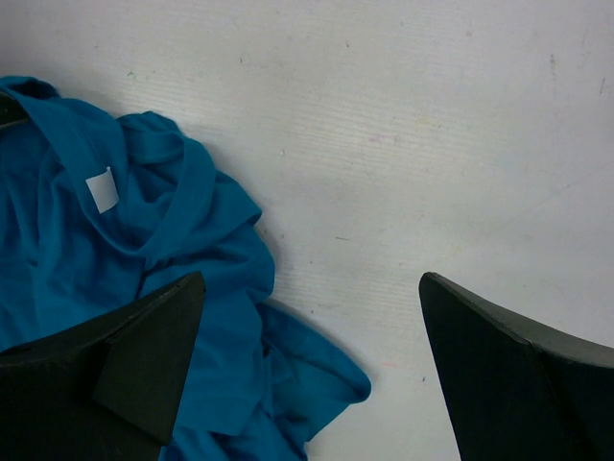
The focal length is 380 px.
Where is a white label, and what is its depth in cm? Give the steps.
Pixel: (101, 184)
Edges: (98, 175), (112, 208)
Size in pixels = sqrt((112 - 98)^2 + (208 - 175)^2) = 36 px
True size: about 2.4 cm
Depth = focal length * true size / size in pixels = 380 * 2.4 / 36 = 25.3 cm
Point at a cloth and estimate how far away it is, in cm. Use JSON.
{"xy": [83, 249], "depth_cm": 26.5}
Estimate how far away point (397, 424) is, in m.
0.333
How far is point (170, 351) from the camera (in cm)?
11.6
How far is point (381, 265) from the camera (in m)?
0.309
